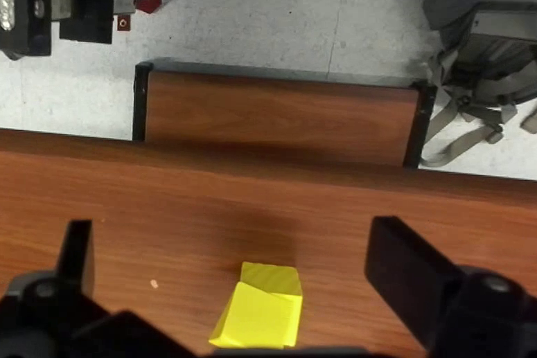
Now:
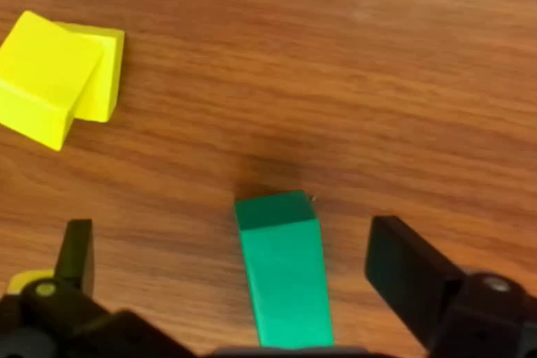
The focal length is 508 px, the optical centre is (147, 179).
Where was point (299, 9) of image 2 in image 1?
hidden
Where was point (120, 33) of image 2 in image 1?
[295, 279]
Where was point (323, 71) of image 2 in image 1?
hidden
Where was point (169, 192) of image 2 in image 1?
out of view
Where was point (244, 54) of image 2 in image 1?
hidden
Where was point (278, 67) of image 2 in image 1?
hidden
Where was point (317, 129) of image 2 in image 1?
hidden
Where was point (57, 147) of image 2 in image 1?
out of view
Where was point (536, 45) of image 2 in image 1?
out of view
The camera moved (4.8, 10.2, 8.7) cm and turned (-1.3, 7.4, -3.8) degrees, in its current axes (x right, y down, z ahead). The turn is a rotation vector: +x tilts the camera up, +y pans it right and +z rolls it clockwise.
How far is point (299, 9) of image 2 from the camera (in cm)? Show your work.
Same point in image 1: hidden, so can't triangulate
Depth ≈ 19.0 cm
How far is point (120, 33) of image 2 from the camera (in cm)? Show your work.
Same point in image 1: (295, 279)
Lens distortion: small
Corrected for the turn = (295, 279) rotated by (1.3, -7.4, 3.8) degrees = (219, 272)
Shift in y = 272 − 33 = 239 px
Pixels from centre = 272 − 179 = 93 px
Depth = (focal length × move down − pixels from centre × move ahead) ÷ shift = (508 × 10.2 − 93 × 8.7) ÷ 239 = (5181.6 − 809.1) ÷ 239 = 4372.5 ÷ 239 = 18.3 cm
